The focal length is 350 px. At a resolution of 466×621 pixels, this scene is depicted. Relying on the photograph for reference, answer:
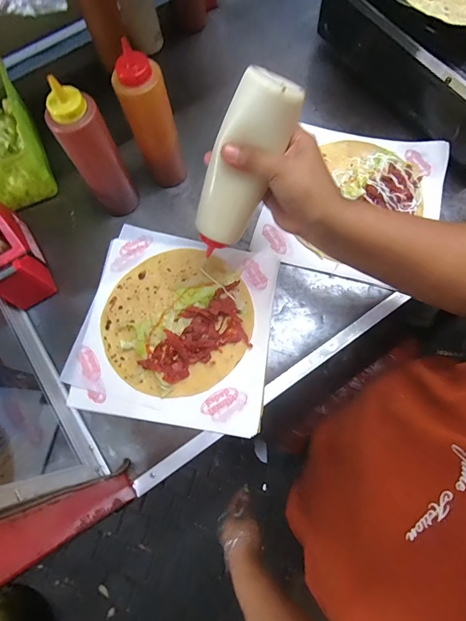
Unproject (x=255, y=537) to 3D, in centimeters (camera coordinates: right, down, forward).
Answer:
(3.9, 38.7, 58.7)

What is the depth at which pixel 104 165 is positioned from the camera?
1.527 ft

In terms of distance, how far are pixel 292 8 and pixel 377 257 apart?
61.8 centimetres

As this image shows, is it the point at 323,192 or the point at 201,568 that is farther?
the point at 201,568

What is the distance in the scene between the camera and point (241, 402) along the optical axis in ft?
1.488

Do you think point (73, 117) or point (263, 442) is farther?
point (263, 442)

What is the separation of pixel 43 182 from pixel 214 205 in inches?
13.05

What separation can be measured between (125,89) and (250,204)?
0.204 m

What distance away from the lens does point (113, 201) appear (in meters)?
0.526

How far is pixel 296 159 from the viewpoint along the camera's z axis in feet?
1.126

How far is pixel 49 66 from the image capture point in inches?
23.68

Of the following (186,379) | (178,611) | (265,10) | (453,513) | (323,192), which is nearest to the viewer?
(453,513)

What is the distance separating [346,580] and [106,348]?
378mm

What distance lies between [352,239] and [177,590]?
1535 mm

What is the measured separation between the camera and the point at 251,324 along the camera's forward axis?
484 mm

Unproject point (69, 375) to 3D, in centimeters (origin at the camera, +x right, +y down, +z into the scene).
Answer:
(-22.3, 8.9, 47.0)

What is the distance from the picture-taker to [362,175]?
0.528 meters

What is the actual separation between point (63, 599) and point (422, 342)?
157.7cm

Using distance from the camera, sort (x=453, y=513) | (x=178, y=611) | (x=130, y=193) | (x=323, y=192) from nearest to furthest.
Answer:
(x=453, y=513) < (x=323, y=192) < (x=130, y=193) < (x=178, y=611)

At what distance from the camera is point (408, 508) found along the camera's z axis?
0.241m

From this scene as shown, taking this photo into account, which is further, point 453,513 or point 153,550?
point 153,550

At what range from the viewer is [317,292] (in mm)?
501

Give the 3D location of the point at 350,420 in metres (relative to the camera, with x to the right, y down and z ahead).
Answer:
(0.138, 0.130, 0.407)
